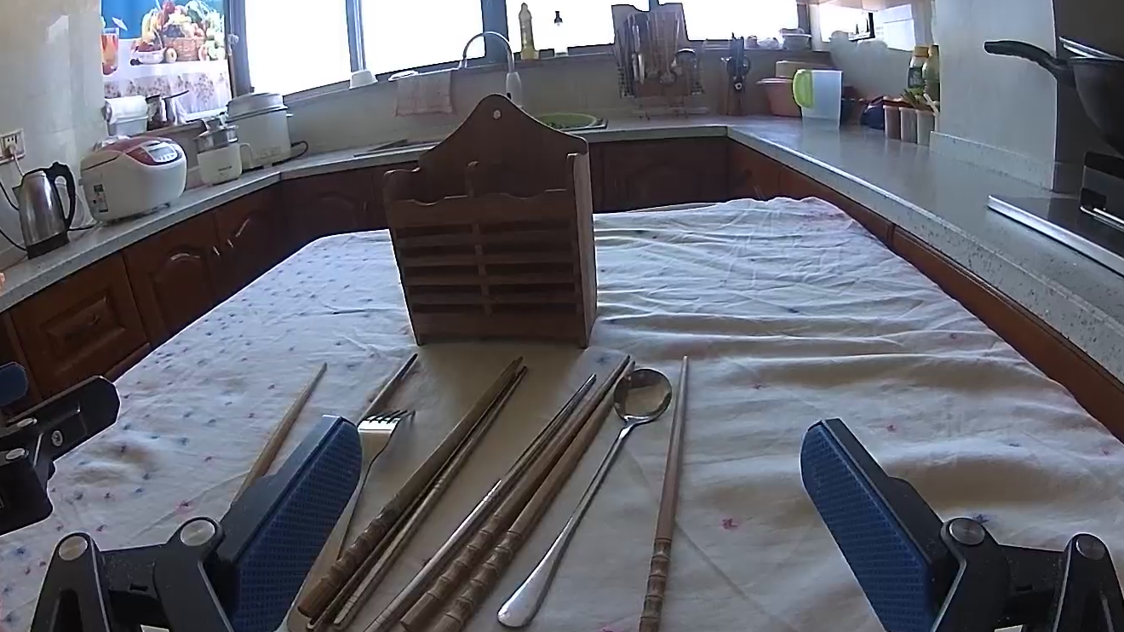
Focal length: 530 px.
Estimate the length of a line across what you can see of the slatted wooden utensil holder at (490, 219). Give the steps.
Real span ≈ 18.7 cm
Edge pixels: (481, 101), (495, 337)
Apparent span = √((495 − 481)² + (337 − 101)²) = 236 px
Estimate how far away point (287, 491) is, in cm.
7.3
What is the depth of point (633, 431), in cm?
28.1
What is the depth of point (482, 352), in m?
0.382
